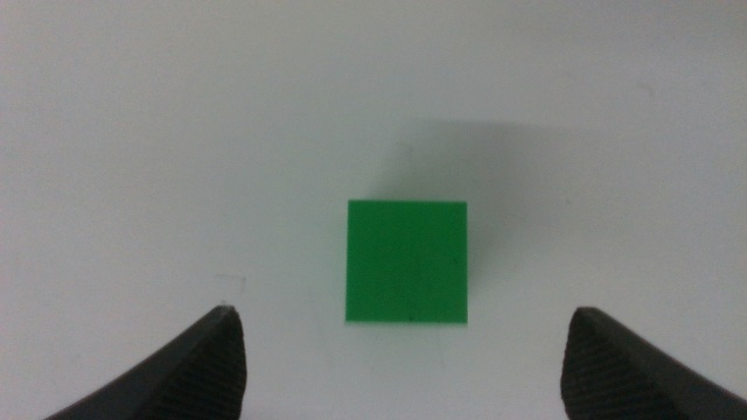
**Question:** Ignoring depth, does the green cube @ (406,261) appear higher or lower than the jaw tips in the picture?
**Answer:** higher

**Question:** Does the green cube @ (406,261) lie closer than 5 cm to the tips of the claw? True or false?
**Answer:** false

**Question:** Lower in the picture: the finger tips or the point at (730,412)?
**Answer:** the point at (730,412)

